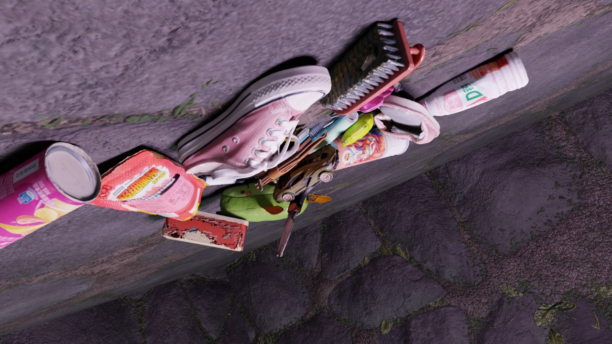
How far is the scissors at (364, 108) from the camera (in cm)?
69.2
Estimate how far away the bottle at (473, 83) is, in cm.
83.0
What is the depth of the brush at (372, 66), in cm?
53.5
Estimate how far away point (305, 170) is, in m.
0.791
